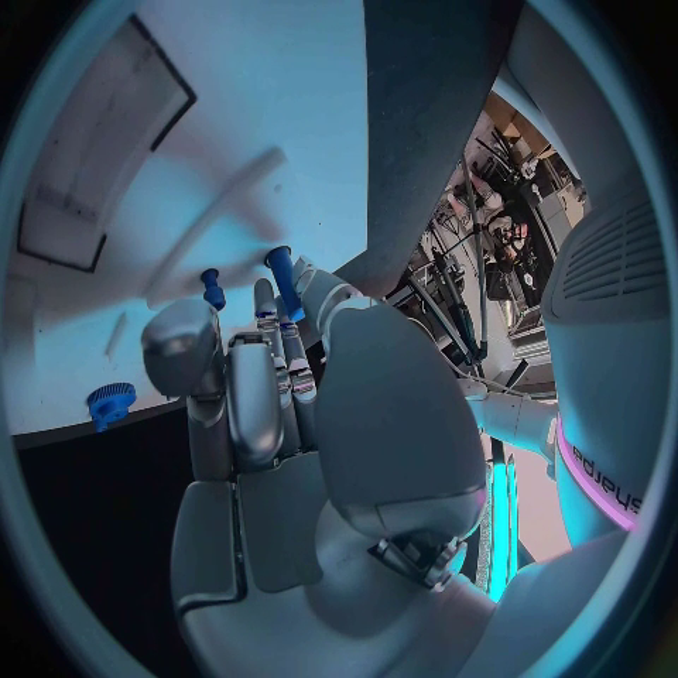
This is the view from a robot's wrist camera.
distance from camera to the point at (x=384, y=202) in metres? Tell me briefly. Answer: Somewhere near 0.166 m.
Depth of the blue peg seen at (x=283, y=281) from the viewer in metres? Tell me briefly. Answer: 0.125 m.
Report the depth value at the point at (x=459, y=315). Use metres. Tell me briefly. Answer: Roughly 0.621 m from the viewpoint.
